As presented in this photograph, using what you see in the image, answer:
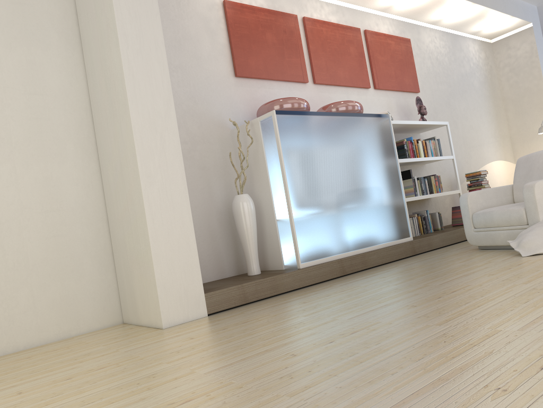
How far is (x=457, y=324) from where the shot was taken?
2.08m

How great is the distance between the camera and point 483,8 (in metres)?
7.01

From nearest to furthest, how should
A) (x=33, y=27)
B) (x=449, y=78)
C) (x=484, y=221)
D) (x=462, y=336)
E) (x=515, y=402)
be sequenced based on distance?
(x=515, y=402)
(x=462, y=336)
(x=33, y=27)
(x=484, y=221)
(x=449, y=78)

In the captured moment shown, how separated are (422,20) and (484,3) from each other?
2.93 ft

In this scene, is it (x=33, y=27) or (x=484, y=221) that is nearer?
(x=33, y=27)

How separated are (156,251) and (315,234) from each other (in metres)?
1.54

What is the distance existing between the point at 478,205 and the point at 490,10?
4038mm

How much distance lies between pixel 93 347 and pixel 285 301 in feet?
4.39

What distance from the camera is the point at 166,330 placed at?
3122mm

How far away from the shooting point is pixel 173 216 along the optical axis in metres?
3.33

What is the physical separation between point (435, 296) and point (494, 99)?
6.70m

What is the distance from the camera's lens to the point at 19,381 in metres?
2.39

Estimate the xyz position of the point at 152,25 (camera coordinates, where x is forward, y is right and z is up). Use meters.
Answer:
(3.44, -0.87, 1.31)

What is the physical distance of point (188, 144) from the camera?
4.31m

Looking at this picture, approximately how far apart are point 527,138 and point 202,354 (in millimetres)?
7851

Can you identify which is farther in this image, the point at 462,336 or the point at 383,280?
the point at 383,280

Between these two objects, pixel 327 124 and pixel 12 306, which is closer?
pixel 12 306

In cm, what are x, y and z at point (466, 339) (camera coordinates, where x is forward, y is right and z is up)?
(184, 76, -53)

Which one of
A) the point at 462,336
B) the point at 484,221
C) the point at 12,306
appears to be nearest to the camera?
the point at 462,336

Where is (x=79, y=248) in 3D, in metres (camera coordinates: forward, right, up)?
(3.60, -1.47, -0.34)

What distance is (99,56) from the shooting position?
11.7 feet

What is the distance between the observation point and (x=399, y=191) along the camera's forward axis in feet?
16.6

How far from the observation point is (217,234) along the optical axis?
4.37m
